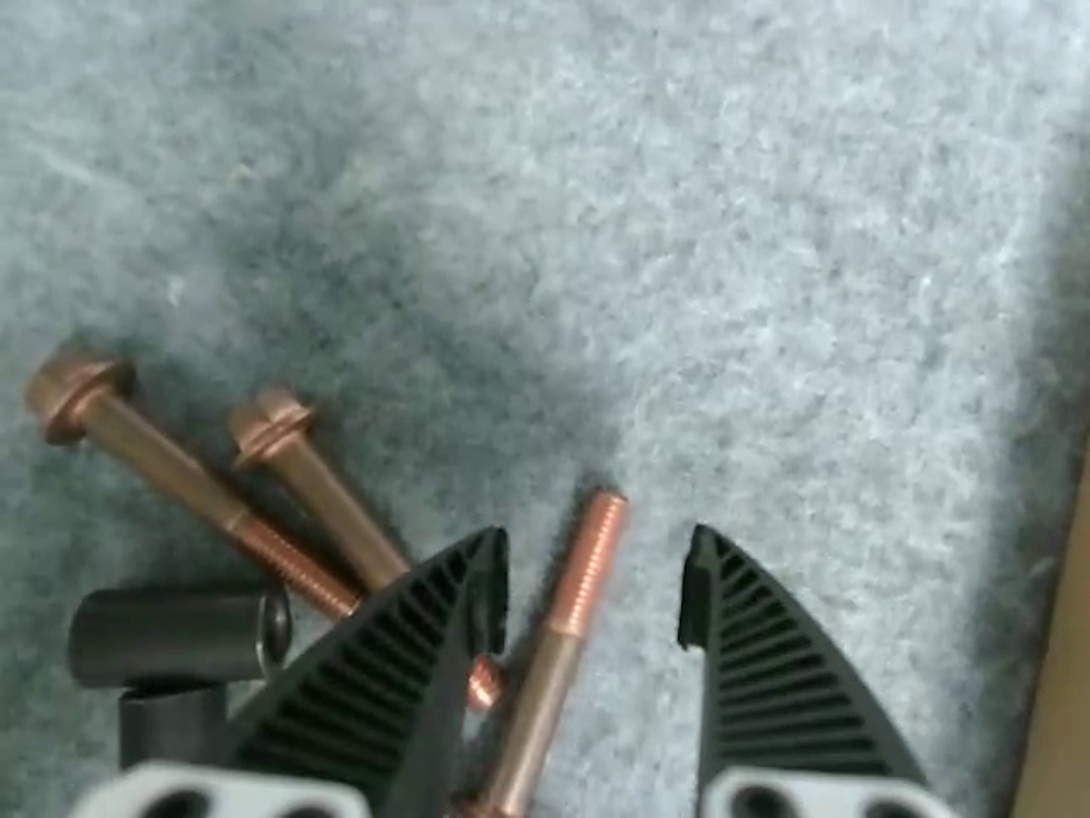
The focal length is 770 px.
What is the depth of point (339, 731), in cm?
8.3
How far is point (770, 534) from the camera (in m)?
0.161
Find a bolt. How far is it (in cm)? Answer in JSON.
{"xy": [77, 391], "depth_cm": 14.1}
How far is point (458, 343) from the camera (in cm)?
16.1
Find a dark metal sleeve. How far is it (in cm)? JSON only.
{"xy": [145, 634], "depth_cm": 13.5}
